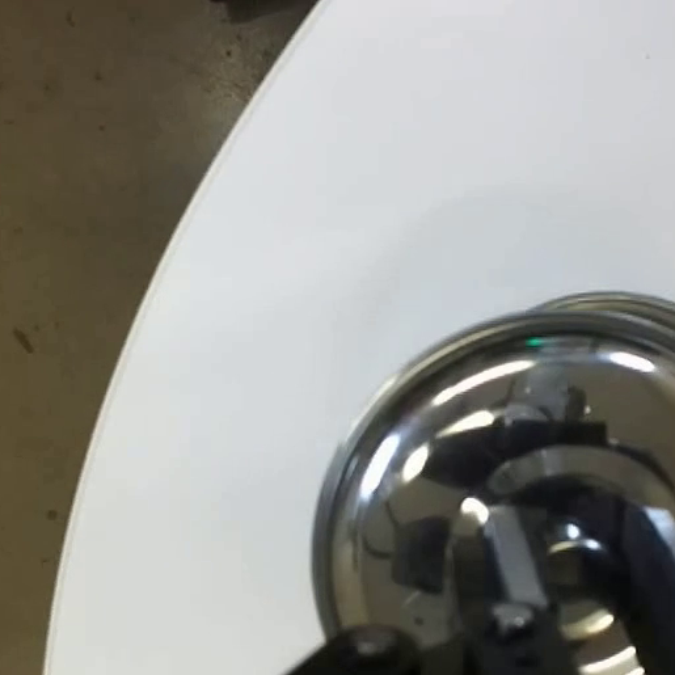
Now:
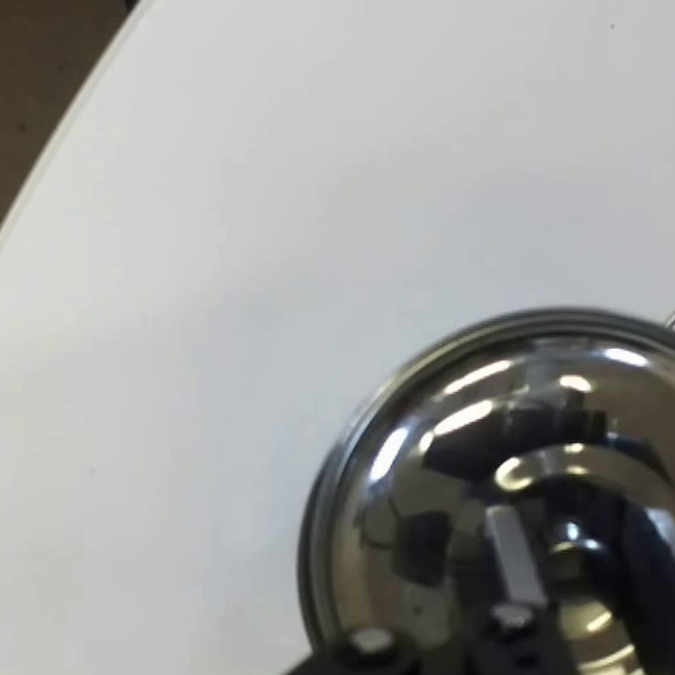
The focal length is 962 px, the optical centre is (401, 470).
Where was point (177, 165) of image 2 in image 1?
[322, 178]
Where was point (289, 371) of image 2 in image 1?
[403, 333]
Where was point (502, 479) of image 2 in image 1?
moved
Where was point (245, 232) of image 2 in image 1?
[372, 228]
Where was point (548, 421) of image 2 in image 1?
moved
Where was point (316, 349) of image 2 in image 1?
[424, 316]
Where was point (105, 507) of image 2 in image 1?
[264, 434]
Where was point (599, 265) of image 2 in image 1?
[640, 253]
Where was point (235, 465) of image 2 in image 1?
[361, 404]
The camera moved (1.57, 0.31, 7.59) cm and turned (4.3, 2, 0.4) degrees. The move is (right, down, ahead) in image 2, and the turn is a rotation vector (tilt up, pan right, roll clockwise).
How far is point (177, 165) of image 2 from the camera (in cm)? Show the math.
Same point in image 1: (322, 178)
Lens distortion: small
Corrected for the turn = (322, 178) rotated by (-4.3, -2, -0.4) degrees = (288, 255)
Disparity in x = 288 - 177 = 111 px
Pixels from centre = 288 - 401 = -113 px
Depth = (focal length * move right - pixels from centre * move ahead) / disparity = (962 * 1.57 - (-113) * 7.59) / 111 = (1510.34 - (-857.67)) / 111 = 2368.01 / 111 = 21.3 cm
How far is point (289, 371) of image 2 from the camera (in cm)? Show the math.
Same point in image 1: (403, 333)
Lens distortion: small
Corrected for the turn = (403, 333) rotated by (-4.3, -2, -0.4) degrees = (369, 406)
Disparity in x = 369 - 289 = 80 px
Pixels from centre = 369 - 401 = -32 px
Depth = (focal length * move right - pixels from centre * move ahead) / disparity = (962 * 1.57 - (-32) * 7.59) / 80 = (1510.34 - (-242.88)) / 80 = 1753.22 / 80 = 21.9 cm
